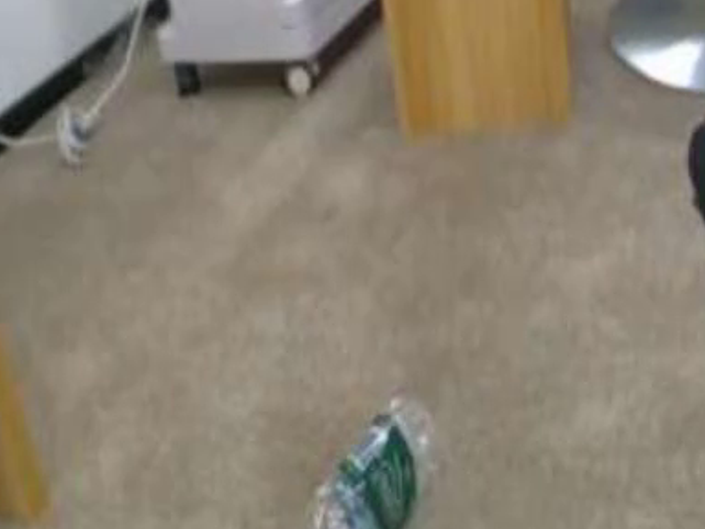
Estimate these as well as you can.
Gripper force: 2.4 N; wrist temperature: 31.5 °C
Depth to the point @ 353,511, please. Round it.
about 70 cm
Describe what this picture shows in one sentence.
A crinkly, shiny plastic item with green on it is in front of a beige carpeted floor, with wooden furniture parts, a white cabinet on casters, a coiled white cable and a round shiny metal base around the edges.
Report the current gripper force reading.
2.4 N
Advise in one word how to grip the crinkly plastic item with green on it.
Gently
Which is further into the scene, pixel 292,305 or pixel 322,129?
pixel 322,129
Work out whether pixel 419,294 or pixel 336,199 is the more distant one.
pixel 336,199
How far is pixel 590,208 from me, looking through this camera? Round it.
about 104 cm
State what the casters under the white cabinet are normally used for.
Rolling it across the floor
